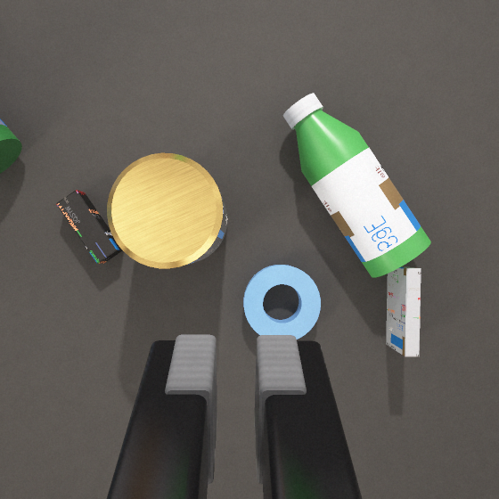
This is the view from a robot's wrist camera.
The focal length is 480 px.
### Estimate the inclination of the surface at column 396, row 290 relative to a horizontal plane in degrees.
90

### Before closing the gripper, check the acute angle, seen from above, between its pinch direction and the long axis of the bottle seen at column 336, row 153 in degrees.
56

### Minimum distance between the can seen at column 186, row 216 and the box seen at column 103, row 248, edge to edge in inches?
0.8

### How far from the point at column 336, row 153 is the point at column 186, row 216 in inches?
5.1

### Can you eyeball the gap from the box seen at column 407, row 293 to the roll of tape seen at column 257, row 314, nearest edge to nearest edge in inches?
2.4

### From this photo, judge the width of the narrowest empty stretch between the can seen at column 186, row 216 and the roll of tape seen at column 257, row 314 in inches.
1.5

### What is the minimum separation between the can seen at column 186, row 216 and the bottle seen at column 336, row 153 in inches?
2.7

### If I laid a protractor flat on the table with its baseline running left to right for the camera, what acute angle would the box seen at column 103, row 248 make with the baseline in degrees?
56

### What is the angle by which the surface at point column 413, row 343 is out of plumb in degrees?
89

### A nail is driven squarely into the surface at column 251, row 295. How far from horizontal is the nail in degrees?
90

